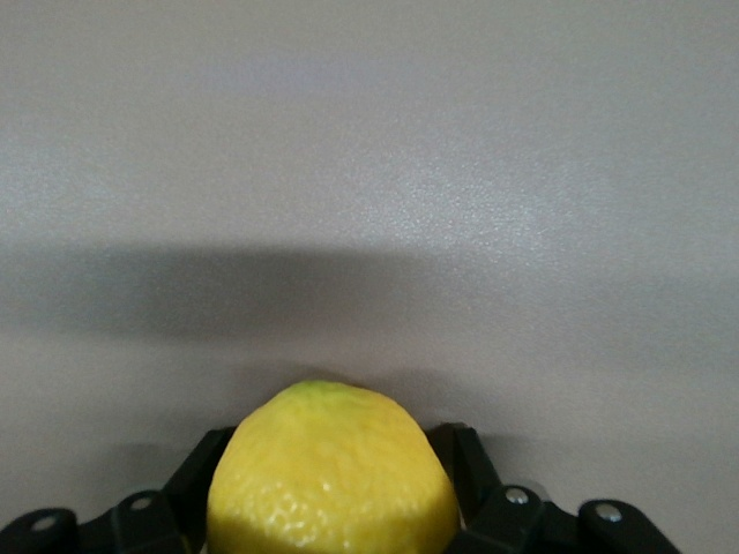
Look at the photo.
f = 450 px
[request] How far does point (x=124, y=28) lie from the point of view of this shot?
[1] 64 mm [2] 30 mm [3] 140 mm
[reply] [3] 140 mm
[request] Roughly how much farther back than point (x=393, y=519) is point (x=350, y=187)?
[1] 327 mm [2] 80 mm [3] 39 mm [4] 162 mm
[reply] [3] 39 mm
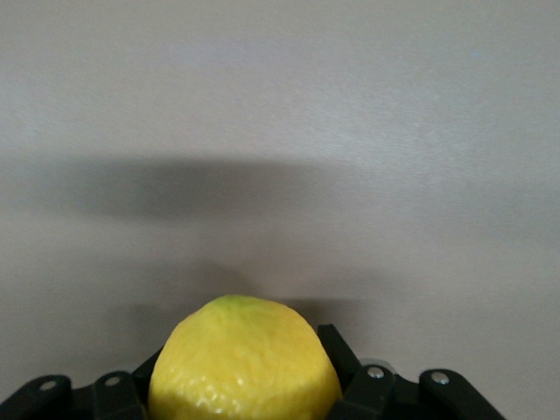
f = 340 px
[request] How far does point (x=288, y=346) lie from the point of view of this shot?
[1] 228 mm [2] 27 mm [3] 55 mm [4] 112 mm
[reply] [4] 112 mm
